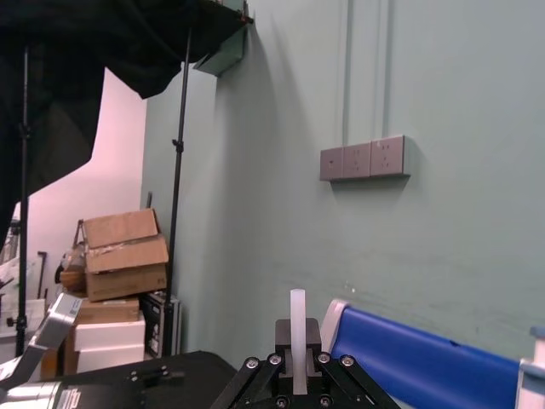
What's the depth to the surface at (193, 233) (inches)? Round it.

Depth: 67 in.

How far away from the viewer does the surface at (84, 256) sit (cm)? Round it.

Around 168 cm.

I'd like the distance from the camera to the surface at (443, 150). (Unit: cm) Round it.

70 cm from the camera.

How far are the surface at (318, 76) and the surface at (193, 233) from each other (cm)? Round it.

~103 cm

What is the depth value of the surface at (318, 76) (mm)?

1021 mm or so.

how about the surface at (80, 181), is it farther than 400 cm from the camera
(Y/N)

N

